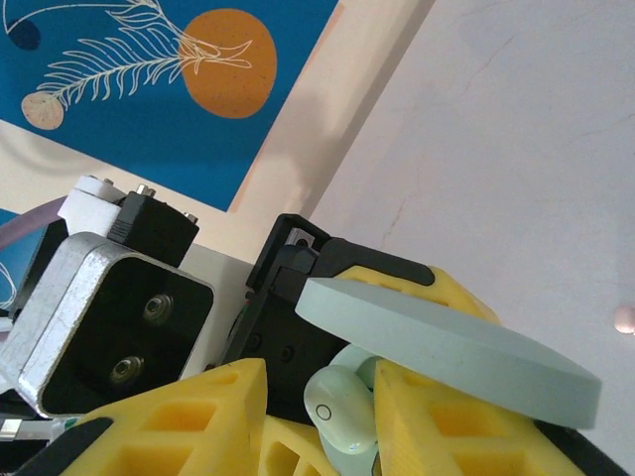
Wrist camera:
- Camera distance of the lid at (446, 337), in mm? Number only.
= 61
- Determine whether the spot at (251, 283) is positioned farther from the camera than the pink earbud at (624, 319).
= no
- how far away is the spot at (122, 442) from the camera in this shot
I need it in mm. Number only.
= 58
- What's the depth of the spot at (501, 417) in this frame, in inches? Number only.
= 2.5
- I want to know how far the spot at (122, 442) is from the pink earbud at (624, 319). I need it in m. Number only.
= 0.382
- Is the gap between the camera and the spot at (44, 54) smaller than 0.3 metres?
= no
